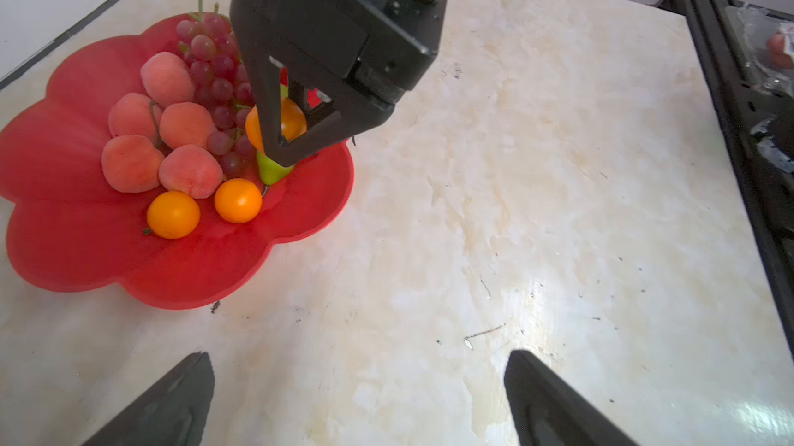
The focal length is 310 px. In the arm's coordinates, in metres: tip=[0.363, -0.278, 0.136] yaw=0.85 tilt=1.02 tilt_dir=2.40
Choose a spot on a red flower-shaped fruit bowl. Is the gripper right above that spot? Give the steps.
Red flower-shaped fruit bowl: at (79, 245)
Where the gripper would land: (346, 386)
Offset right in the picture ≈ -0.172 m
Offset up in the picture ≈ 0.074 m
Picture right, in the arm's axes = (cos(yaw), sin(yaw)) = (cos(0.85), sin(0.85)) = (0.660, 0.751)
Picture up, in the arm's axes = (-sin(yaw), cos(yaw)) = (-0.751, 0.660)
Move = offset right × picture right + offset up × picture up = -0.172 × (0.660, 0.751) + 0.074 × (-0.751, 0.660) = (-0.169, -0.080) m
New position = tip + move = (0.363, -0.278) + (-0.169, -0.080) = (0.194, -0.358) m
Distance to move = √((-0.169)² + (-0.080)²) = 0.187 m
Lined up (within 0.02 m)? 0.187 ≥ 0.02, so no
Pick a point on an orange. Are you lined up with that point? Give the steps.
Orange: at (174, 211)
Where the gripper would land: (346, 386)
Offset right in the picture ≈ -0.121 m
Offset up in the picture ≈ 0.100 m
Picture right, in the arm's axes = (cos(yaw), sin(yaw)) = (cos(0.85), sin(0.85)) = (0.660, 0.751)
Picture up, in the arm's axes = (-sin(yaw), cos(yaw)) = (-0.751, 0.660)
Move = offset right × picture right + offset up × picture up = -0.121 × (0.660, 0.751) + 0.100 × (-0.751, 0.660) = (-0.155, -0.025) m
New position = tip + move = (0.363, -0.278) + (-0.155, -0.025) = (0.208, -0.303) m
Distance to move = √((-0.155)² + (-0.025)²) = 0.157 m
Lined up (within 0.02 m)? 0.157 ≥ 0.02, so no
